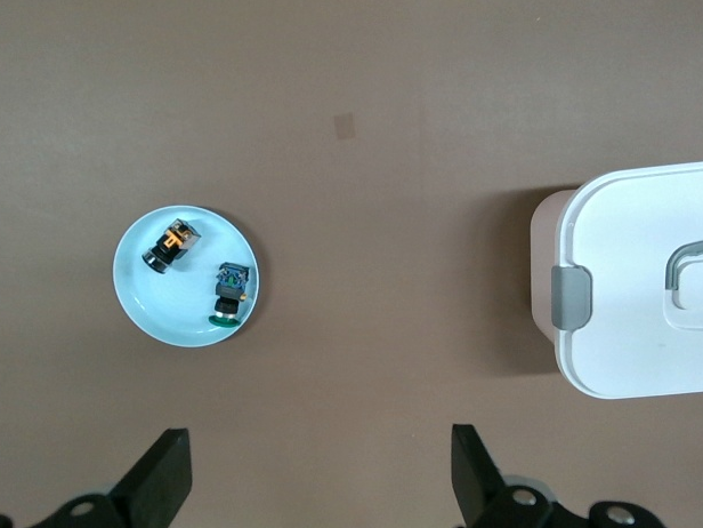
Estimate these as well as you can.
Kindly provide the distance between the spot at pixel (59, 260) and the spot at pixel (594, 248). [mm] Return JSON. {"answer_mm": 634}
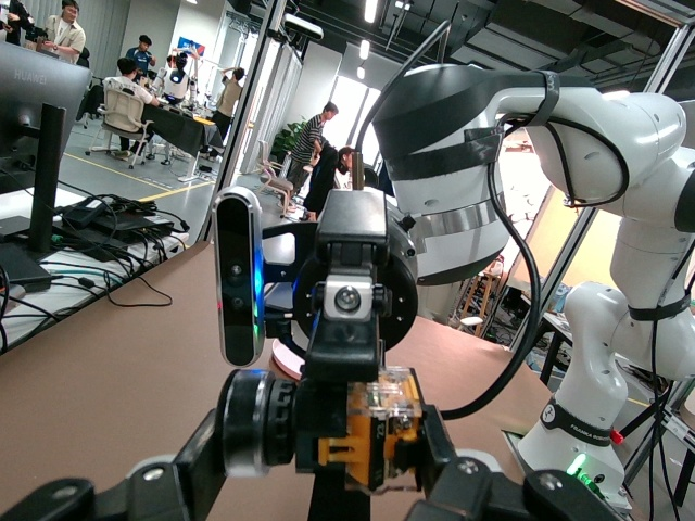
Kindly provide the distance between the spot at pixel (358, 358) and the spot at pixel (455, 177). [mm] Return JSON. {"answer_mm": 254}
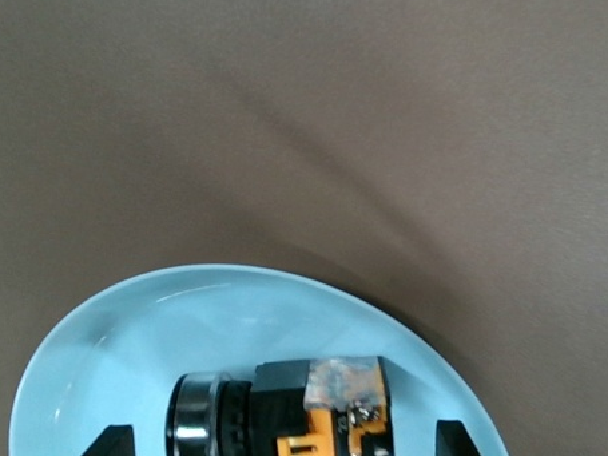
Kindly provide the distance between the spot at pixel (553, 106) and the spot at pixel (42, 159). [mm] Return JSON. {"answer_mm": 168}
